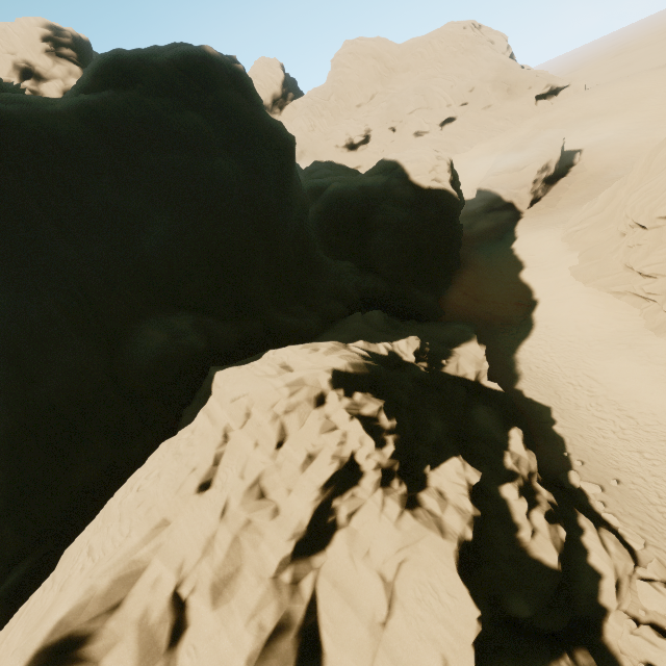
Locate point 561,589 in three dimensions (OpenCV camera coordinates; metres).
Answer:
(7.07, 7.94, 10.31)

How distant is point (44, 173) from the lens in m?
17.8

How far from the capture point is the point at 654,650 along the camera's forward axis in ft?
31.3

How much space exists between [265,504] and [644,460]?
17.4 meters

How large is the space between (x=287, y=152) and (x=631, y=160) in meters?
37.2

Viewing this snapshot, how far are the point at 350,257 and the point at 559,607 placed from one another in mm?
26998

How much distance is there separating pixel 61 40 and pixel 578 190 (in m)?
107

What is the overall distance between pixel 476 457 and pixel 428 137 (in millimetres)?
62810

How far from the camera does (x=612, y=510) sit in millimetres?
13773

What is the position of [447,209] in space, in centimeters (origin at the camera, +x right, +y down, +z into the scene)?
(1018, -1092, 2948)

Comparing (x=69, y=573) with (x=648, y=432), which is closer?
(x=69, y=573)

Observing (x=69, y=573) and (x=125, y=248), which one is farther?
(x=125, y=248)

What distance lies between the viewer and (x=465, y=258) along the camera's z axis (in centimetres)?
3288

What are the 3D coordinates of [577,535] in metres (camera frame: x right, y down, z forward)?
(8.92, 7.40, 12.17)

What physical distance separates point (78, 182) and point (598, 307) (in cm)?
3295

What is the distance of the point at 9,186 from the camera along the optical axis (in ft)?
56.7

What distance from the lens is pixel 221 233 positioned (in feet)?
63.2

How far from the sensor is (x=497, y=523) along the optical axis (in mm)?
11102

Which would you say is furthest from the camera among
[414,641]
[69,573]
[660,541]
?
[660,541]

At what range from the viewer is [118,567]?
7.88 metres

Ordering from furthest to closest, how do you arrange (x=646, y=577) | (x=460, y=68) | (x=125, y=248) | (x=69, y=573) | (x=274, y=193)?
(x=460, y=68), (x=274, y=193), (x=125, y=248), (x=646, y=577), (x=69, y=573)

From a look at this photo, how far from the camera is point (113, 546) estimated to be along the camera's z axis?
863cm

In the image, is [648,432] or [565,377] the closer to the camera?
[648,432]
